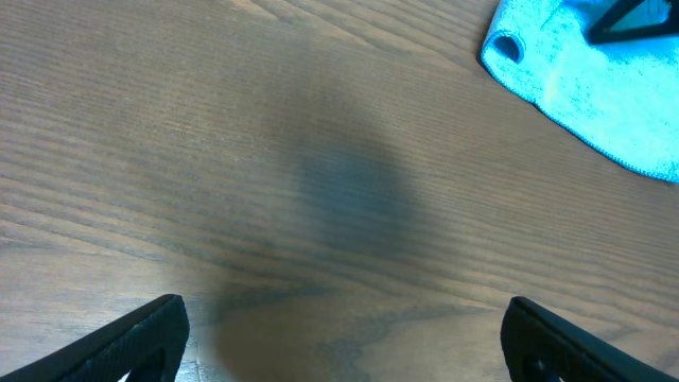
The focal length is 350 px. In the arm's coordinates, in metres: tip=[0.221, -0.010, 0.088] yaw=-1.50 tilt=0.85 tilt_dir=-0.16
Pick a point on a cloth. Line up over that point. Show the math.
Cloth: at (602, 88)
Spot straight below the gripper: (291, 317)
Error right in the picture ≈ 0.265 m
Error up in the picture ≈ 0.196 m
Picture right, in the arm's axes = (cos(yaw), sin(yaw)) = (cos(-1.50), sin(-1.50)) = (0.071, -0.997)
Picture up, in the arm's axes = (-sin(yaw), cos(yaw)) = (0.997, 0.071)
Move = error right × picture right + error up × picture up = 0.265 × (0.071, -0.997) + 0.196 × (0.997, 0.071) = (0.214, -0.250) m
Goal = tip + move = (0.221, -0.010) + (0.214, -0.250) = (0.435, -0.260) m
Distance to move = √(0.214² + (-0.250)²) = 0.329 m
Lined up before moving (within 0.02 m)? 0.329 ≥ 0.02, so no
